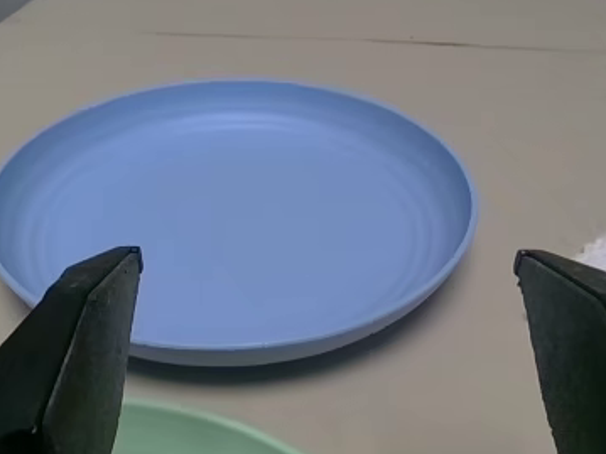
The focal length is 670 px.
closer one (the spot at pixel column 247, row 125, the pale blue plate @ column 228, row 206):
The pale blue plate @ column 228, row 206
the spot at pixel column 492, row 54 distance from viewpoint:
442 mm
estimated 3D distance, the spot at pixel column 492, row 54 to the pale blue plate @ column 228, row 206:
249 mm
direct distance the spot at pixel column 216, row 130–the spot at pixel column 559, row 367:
250 mm
